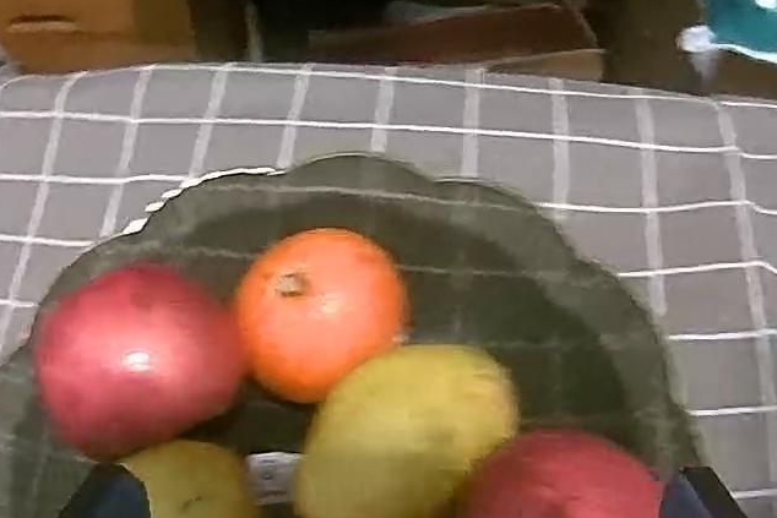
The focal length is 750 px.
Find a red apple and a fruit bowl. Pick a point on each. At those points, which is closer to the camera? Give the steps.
Red apple: pixel (135, 358), depth: about 21.8 cm
Fruit bowl: pixel (496, 279), depth: about 29.2 cm
Compare the depths: 21.8 < 29.2
Answer: red apple
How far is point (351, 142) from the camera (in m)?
0.334
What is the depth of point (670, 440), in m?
0.226
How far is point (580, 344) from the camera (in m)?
0.269
